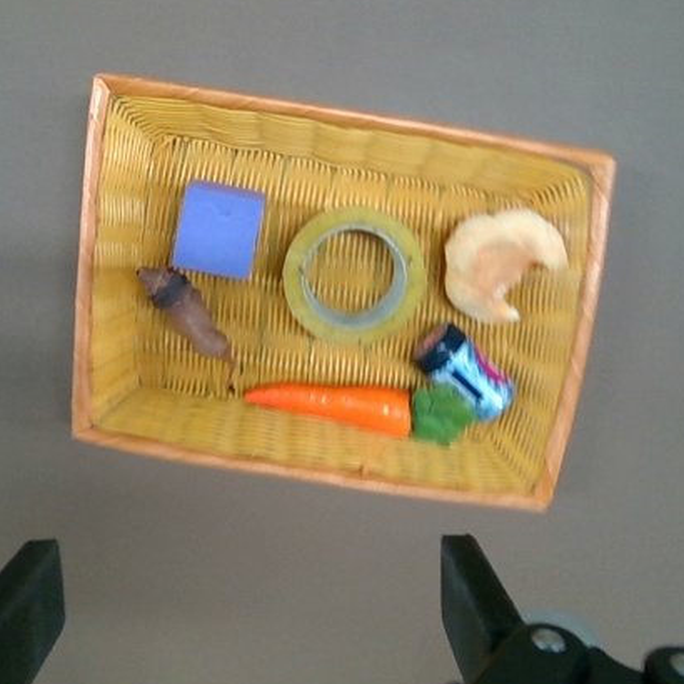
[request] If we only count the gripper's forward direction, how far is the purple cube at (219, 224) from the fingertips?
A. 68.9 centimetres B. 33.4 centimetres C. 16.2 centimetres
[reply] B
[request] How far is the yellow tray at (152, 399) displaced sideways from the gripper fingers?
A. right: 10.8 centimetres B. left: 10.8 centimetres
[reply] B
[request] If I want the jaws centered on the purple cube at (219, 224) vertically in the wrist view, how far up or down do I go?
A. down: 8.7 centimetres B. up: 8.7 centimetres
[reply] B
[request] how far ahead of the gripper tips is the tape at (367, 326) along its axis
A. 51.4 centimetres B. 25.8 centimetres C. 18.3 centimetres D. 36.4 centimetres
[reply] D
[request] By how much, and which way, is the tape at (367, 326) off to the side of the gripper?
A. left: 7.3 centimetres B. right: 7.3 centimetres
[reply] B
[request] If the hand keeps moving straight where it points, how far until the fingertips are level with the yellow tray at (152, 399)?
A. 38.4 centimetres B. 64.1 centimetres
[reply] A
[request] How big is the sideways gap from the hand to the purple cube at (219, 224), and which way?
A. left: 4.3 centimetres B. right: 4.3 centimetres
[reply] A
